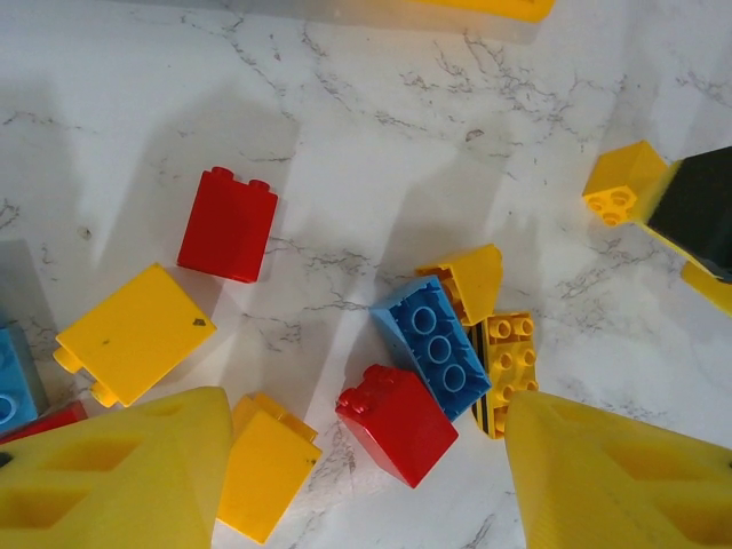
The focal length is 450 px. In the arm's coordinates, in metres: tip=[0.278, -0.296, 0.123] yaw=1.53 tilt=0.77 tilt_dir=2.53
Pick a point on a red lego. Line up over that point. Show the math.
Red lego: pixel (392, 414)
Going straight down, the gripper lands at: (251, 364)
Offset right in the image ≈ 0.053 m
Offset up in the image ≈ -0.019 m
Image right, in the arm's axes = (cos(yaw), sin(yaw)) = (cos(1.53), sin(1.53)) = (0.041, 0.999)
Image up, in the arm's axes = (-sin(yaw), cos(yaw)) = (-0.999, 0.041)
Move = offset right × image right + offset up × image up = 0.053 × (0.041, 0.999) + (-0.019) × (-0.999, 0.041) = (0.021, 0.052) m
Target = tip + move = (0.278, -0.296) + (0.021, 0.052) = (0.299, -0.244) m
Distance to move = √(0.021² + 0.052²) = 0.056 m
Already lined up (within 0.02 m)? 0.056 ≥ 0.02, so no
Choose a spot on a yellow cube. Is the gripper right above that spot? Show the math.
Yellow cube: pixel (276, 454)
Going straight down, the gripper lands at: (251, 364)
Offset right in the image ≈ 0.003 m
Offset up in the image ≈ -0.030 m
Image right, in the arm's axes = (cos(yaw), sin(yaw)) = (cos(1.53), sin(1.53)) = (0.041, 0.999)
Image up, in the arm's axes = (-sin(yaw), cos(yaw)) = (-0.999, 0.041)
Move = offset right × image right + offset up × image up = 0.003 × (0.041, 0.999) + (-0.030) × (-0.999, 0.041) = (0.030, 0.002) m
Target = tip + move = (0.278, -0.296) + (0.030, 0.002) = (0.308, -0.294) m
Distance to move = √(0.030² + 0.002²) = 0.030 m
Lined up (within 0.02 m)? 0.030 ≥ 0.02, so no
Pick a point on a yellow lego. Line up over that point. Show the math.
Yellow lego: pixel (135, 336)
Going straight down, the gripper lands at: (251, 364)
Offset right in the image ≈ -0.046 m
Offset up in the image ≈ 0.013 m
Image right, in the arm's axes = (cos(yaw), sin(yaw)) = (cos(1.53), sin(1.53)) = (0.041, 0.999)
Image up, in the arm's axes = (-sin(yaw), cos(yaw)) = (-0.999, 0.041)
Move = offset right × image right + offset up × image up = -0.046 × (0.041, 0.999) + 0.013 × (-0.999, 0.041) = (-0.015, -0.045) m
Target = tip + move = (0.278, -0.296) + (-0.015, -0.045) = (0.263, -0.341) m
Distance to move = √((-0.015)² + (-0.045)²) = 0.047 m
Already lined up (within 0.02 m)? 0.047 ≥ 0.02, so no
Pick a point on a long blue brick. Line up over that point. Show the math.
Long blue brick: pixel (415, 319)
Going straight down, the gripper lands at: (251, 364)
Offset right in the image ≈ 0.074 m
Offset up in the image ≈ 0.021 m
Image right, in the arm's axes = (cos(yaw), sin(yaw)) = (cos(1.53), sin(1.53)) = (0.041, 0.999)
Image up, in the arm's axes = (-sin(yaw), cos(yaw)) = (-0.999, 0.041)
Move = offset right × image right + offset up × image up = 0.074 × (0.041, 0.999) + 0.021 × (-0.999, 0.041) = (-0.018, 0.075) m
Target = tip + move = (0.278, -0.296) + (-0.018, 0.075) = (0.260, -0.221) m
Distance to move = √((-0.018)² + 0.075²) = 0.077 m
Already lined up (within 0.02 m)? 0.077 ≥ 0.02, so no
